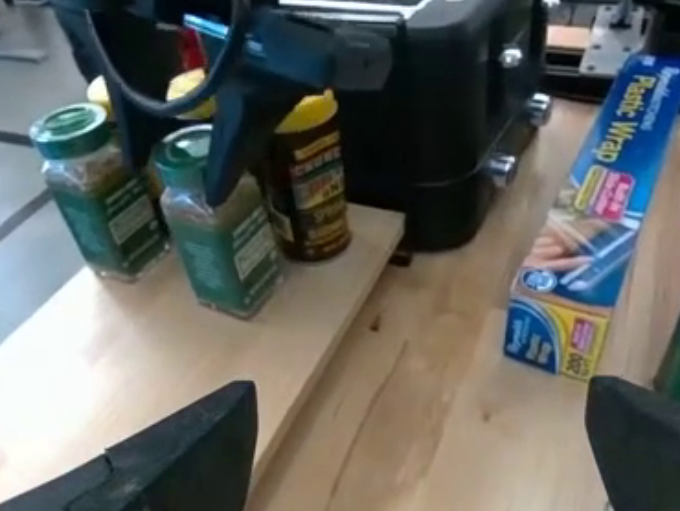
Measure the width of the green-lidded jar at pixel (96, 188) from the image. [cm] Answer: Approx. 5.1cm.
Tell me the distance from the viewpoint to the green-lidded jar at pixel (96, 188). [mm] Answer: Approx. 353mm.
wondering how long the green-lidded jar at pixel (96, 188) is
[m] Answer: Approx. 0.112m.
